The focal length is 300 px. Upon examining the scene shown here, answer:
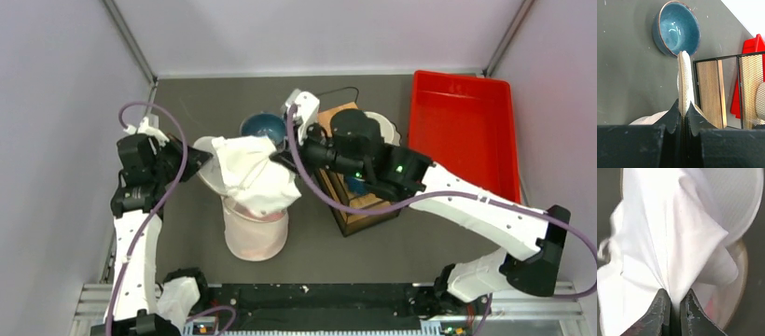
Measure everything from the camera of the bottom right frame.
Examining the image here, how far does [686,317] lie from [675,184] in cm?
6.3

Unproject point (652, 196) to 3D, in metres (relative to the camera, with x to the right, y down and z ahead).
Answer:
(-0.013, -0.027, 0.143)

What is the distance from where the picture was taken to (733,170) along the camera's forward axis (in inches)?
12.97

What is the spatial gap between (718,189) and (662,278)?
21.6 cm

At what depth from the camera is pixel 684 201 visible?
13.6 cm

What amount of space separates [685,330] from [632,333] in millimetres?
16

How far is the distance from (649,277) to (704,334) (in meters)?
0.068

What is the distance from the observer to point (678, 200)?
136 millimetres

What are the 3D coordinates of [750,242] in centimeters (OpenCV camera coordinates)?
(11.2, -1.6, 48.8)

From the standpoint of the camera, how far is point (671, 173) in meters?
0.142

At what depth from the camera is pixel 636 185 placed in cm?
15.3

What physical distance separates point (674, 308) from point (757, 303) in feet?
1.158

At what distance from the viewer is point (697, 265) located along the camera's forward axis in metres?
0.131

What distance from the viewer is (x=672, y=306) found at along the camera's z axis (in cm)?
12.0

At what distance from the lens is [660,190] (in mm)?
142

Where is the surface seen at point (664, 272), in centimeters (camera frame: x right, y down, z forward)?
(-0.7, 0.9, 13.2)

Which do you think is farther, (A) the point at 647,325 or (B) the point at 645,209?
(B) the point at 645,209

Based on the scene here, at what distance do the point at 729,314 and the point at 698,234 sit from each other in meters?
0.318

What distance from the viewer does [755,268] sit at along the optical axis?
0.469 m
